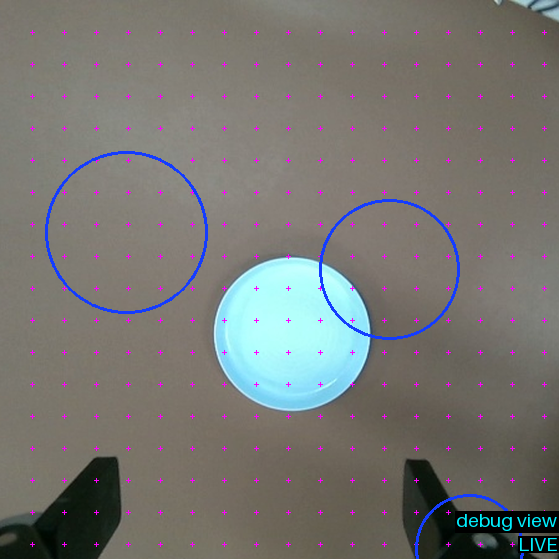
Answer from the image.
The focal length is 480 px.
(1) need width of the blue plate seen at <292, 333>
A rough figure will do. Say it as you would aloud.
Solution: One hundred eighty-eight millimetres
